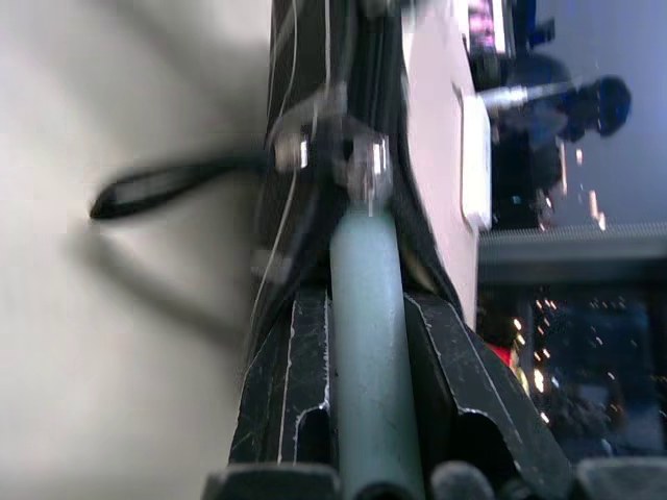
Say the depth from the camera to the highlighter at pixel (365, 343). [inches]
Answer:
That's 2.8 in.
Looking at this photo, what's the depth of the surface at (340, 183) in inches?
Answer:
Estimated at 3.1 in.
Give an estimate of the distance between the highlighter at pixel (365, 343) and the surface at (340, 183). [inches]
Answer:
It's about 1.2 in.
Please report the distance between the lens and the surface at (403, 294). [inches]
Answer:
Its depth is about 3.2 in.
